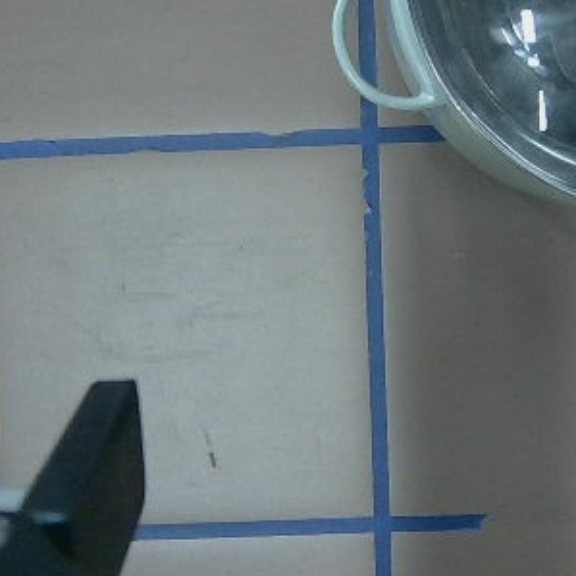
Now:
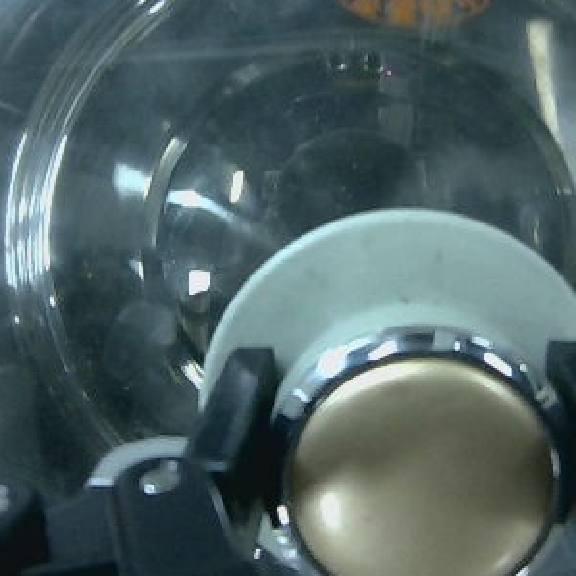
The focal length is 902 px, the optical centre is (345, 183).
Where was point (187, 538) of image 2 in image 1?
on the gripper
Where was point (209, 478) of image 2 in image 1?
on the gripper
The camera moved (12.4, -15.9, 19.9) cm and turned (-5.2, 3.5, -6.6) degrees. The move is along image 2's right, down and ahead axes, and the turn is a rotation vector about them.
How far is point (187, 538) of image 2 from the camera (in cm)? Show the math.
In image 1: it moves with the camera, so can't triangulate
Depth ≈ 9.5 cm
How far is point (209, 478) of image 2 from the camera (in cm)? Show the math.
In image 1: it moves with the camera, so can't triangulate
Depth ≈ 11.2 cm
